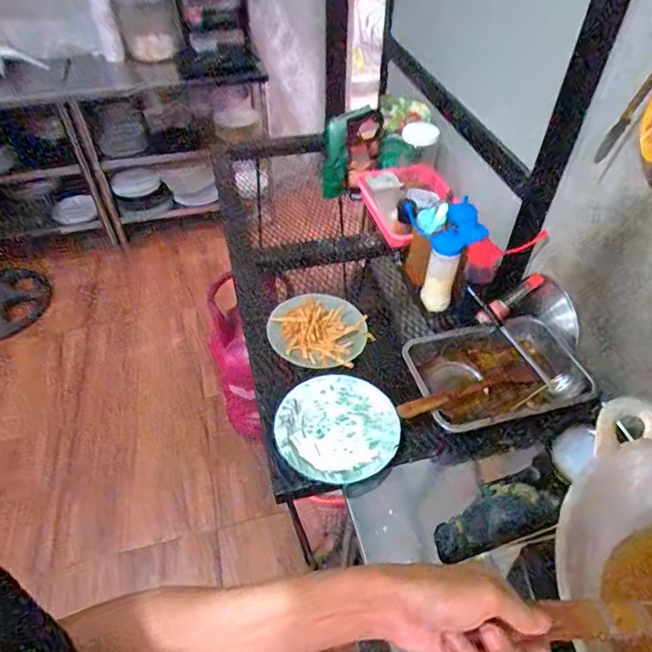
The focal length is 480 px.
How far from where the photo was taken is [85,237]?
221.5 centimetres

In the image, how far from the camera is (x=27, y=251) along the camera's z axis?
6.929 ft

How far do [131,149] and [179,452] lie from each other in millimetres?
1395

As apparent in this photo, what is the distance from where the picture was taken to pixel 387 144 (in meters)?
1.390

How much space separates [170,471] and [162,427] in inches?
6.27

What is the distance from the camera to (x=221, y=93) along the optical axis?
2361 millimetres

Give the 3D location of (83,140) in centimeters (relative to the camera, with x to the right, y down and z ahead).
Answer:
(-100.8, -77.3, 198.8)

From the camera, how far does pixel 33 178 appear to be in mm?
2026

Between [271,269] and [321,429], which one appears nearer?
[321,429]

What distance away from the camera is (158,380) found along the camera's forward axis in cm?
178.9

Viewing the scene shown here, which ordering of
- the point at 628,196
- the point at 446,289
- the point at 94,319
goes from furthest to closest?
the point at 94,319 > the point at 446,289 > the point at 628,196

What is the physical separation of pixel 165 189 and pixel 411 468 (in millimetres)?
1950

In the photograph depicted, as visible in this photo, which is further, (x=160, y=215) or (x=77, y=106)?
(x=160, y=215)

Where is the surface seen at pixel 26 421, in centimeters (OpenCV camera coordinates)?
(-109.9, 35.0, 175.4)

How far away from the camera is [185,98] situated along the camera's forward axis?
7.582 ft

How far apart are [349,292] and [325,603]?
3.018ft

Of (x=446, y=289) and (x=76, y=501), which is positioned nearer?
(x=446, y=289)

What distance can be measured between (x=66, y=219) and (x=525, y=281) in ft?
6.632

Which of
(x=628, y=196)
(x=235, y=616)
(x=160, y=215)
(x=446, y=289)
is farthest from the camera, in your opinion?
(x=160, y=215)

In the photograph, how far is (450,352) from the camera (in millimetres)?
970

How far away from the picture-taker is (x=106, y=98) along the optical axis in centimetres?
183.3

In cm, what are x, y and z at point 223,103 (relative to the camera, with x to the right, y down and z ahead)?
(-52.6, -114.3, 244.8)

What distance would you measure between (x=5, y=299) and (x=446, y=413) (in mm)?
1953
